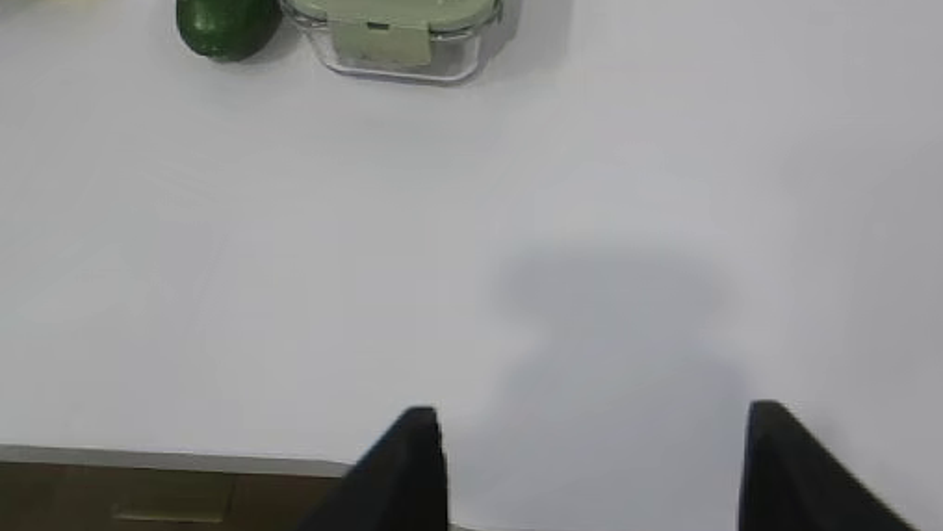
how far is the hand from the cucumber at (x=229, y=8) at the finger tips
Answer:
39.7cm.
